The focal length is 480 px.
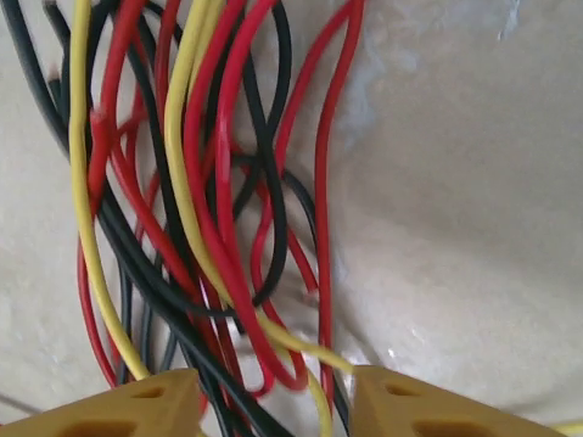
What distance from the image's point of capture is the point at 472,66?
4.70 inches

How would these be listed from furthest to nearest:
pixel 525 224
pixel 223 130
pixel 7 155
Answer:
pixel 7 155, pixel 525 224, pixel 223 130

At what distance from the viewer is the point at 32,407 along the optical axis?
17.6 cm

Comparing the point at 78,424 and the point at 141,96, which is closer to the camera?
the point at 78,424

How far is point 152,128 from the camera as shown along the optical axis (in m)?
0.133

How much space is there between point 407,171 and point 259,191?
0.041 m

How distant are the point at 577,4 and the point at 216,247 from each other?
0.100 meters

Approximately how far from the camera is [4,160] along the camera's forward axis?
15.6cm

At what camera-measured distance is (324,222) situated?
133 mm

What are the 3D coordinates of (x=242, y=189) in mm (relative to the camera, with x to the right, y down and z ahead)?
(-14, -8, 134)

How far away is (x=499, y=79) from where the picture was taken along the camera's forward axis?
119 mm

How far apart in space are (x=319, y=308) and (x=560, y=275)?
0.208ft

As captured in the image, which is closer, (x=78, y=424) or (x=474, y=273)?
(x=78, y=424)

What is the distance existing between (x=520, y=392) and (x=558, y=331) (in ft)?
0.067

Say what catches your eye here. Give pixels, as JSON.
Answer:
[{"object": "cables", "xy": [216, 171]}]

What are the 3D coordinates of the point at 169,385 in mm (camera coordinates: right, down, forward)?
(-21, 29, 82)

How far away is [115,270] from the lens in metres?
0.154

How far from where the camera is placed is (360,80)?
0.126 meters
